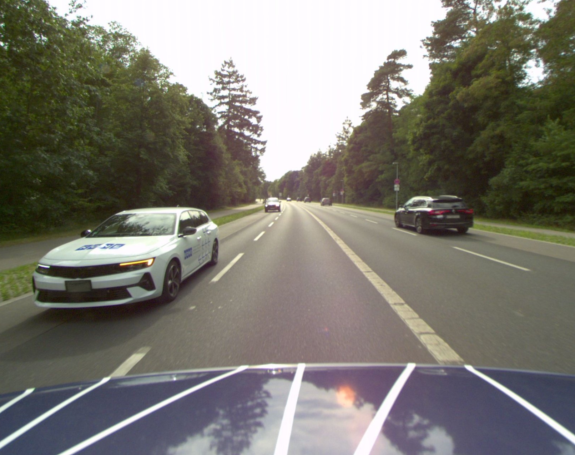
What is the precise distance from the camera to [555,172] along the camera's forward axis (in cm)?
1704

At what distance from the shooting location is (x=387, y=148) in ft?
147

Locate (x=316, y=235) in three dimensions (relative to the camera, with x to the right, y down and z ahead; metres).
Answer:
(1.26, 0.31, 13.81)

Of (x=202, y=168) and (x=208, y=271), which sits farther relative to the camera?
(x=202, y=168)

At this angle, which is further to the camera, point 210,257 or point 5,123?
point 5,123

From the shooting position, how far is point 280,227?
1802 cm

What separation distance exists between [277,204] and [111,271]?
3364 centimetres

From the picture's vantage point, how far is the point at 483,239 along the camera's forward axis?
10823 mm

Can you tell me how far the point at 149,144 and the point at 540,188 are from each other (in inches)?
898

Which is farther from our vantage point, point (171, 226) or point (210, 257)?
point (210, 257)

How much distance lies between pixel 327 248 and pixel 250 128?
52.5 metres

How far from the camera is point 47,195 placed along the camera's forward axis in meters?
19.6

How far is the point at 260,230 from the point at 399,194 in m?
31.2

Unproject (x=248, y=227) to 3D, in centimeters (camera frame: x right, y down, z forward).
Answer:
(-219, -4, 1887)

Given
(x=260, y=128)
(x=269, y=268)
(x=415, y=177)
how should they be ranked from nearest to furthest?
(x=269, y=268) < (x=415, y=177) < (x=260, y=128)

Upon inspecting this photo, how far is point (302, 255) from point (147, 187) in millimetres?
18731

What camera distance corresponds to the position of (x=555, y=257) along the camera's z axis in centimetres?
792

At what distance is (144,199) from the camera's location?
2290 cm

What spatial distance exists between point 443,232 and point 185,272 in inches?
319

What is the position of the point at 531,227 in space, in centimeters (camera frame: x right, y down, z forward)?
(1212, 1, 1562)

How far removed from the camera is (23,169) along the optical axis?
44.6 ft

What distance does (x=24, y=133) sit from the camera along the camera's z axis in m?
15.6

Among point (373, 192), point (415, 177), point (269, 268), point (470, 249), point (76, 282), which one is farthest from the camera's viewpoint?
point (373, 192)
